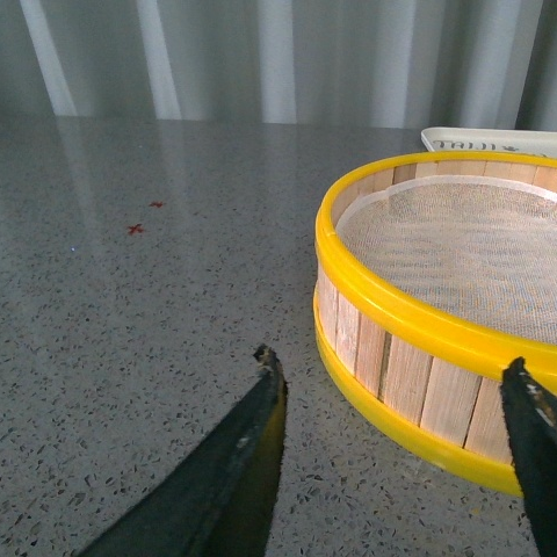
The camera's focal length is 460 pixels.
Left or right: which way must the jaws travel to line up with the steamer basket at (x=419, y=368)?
right
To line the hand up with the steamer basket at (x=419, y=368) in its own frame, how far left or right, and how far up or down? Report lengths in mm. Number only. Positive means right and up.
(17, -41)
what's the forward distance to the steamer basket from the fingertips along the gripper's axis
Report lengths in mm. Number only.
53
